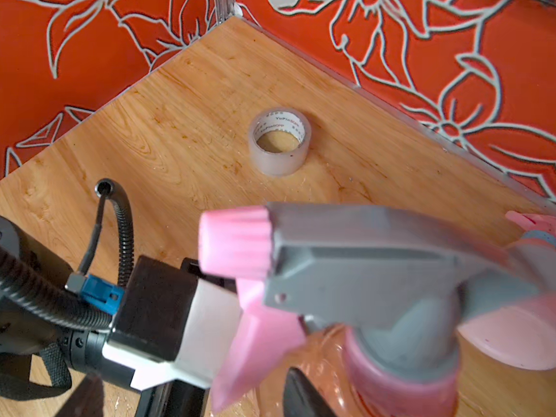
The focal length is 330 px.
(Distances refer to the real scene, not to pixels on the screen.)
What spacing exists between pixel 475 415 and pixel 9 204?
701 millimetres

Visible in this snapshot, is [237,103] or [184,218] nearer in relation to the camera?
[184,218]

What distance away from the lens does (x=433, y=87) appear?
55.3 centimetres

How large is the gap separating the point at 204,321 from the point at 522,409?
0.422m

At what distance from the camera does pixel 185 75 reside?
2.052 feet

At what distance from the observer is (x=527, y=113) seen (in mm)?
498

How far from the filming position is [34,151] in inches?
22.70

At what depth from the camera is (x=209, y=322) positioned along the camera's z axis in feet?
0.415

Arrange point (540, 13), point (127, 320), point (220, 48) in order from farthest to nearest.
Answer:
point (220, 48)
point (540, 13)
point (127, 320)

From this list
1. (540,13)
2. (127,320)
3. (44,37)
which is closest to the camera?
(127,320)

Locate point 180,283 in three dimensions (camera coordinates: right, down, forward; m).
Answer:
(-0.040, 0.028, 0.126)

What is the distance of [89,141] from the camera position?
1.791ft

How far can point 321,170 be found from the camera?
0.537 meters

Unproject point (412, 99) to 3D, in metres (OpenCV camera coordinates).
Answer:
(0.202, -0.163, 0.586)

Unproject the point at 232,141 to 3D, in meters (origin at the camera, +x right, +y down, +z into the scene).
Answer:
(-0.081, -0.108, 0.556)

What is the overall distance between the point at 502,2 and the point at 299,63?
29.3 cm

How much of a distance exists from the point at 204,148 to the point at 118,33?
0.290 meters

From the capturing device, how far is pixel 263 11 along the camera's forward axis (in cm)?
67.9

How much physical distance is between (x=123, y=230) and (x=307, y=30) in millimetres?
563

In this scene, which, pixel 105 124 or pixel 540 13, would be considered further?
pixel 105 124

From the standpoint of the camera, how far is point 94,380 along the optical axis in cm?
8.0

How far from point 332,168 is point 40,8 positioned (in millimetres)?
528

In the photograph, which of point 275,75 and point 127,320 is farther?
point 275,75
